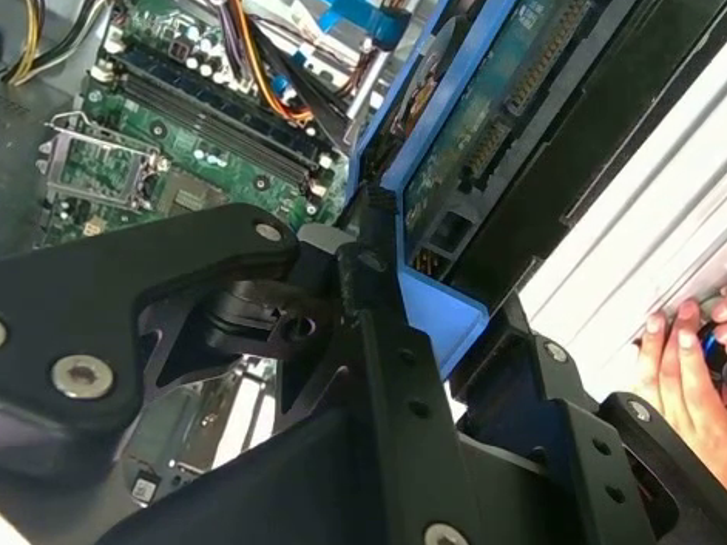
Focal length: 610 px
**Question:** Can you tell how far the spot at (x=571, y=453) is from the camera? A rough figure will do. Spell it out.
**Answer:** Ninety millimetres.

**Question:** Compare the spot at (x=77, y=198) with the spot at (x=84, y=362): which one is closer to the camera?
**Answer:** The spot at (x=84, y=362).

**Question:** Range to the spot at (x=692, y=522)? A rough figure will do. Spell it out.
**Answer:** Ninety-eight millimetres.

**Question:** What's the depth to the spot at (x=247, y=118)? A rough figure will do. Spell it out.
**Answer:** Three hundred ninety-four millimetres.

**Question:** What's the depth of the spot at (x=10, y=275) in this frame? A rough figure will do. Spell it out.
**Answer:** Seventy-seven millimetres.

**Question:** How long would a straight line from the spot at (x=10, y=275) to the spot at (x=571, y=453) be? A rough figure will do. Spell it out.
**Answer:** Eighty-one millimetres.

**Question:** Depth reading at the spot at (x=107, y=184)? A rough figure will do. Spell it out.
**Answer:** Four hundred thirty-six millimetres.

